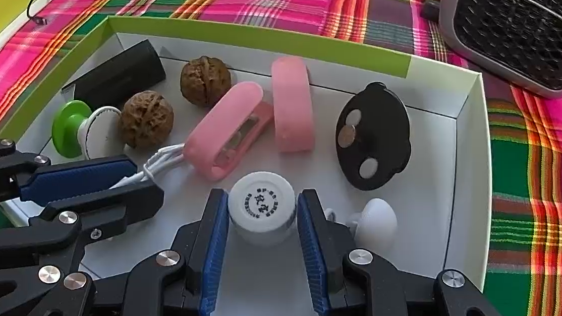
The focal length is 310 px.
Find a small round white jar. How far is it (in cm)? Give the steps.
Position in the image: (262, 204)
Opposite edges: (261, 171), (261, 245)
Size in the image = 245 - 171 = 74 px
Real size ≈ 2.9 cm
Depth = focal length * real size / size in the image = 310 * 2.9 / 74 = 12.1 cm
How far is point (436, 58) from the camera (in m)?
0.181
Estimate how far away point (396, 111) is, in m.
0.115
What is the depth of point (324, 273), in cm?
7.2
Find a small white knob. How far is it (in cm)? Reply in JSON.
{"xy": [378, 219], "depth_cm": 10.0}
